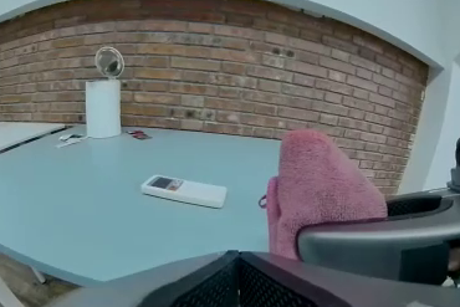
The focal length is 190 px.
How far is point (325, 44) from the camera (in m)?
0.81
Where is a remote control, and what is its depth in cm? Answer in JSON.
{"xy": [184, 192], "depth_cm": 33.0}
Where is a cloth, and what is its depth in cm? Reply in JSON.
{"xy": [321, 192], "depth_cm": 10.2}
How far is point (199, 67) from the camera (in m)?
0.81
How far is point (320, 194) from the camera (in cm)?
10.1
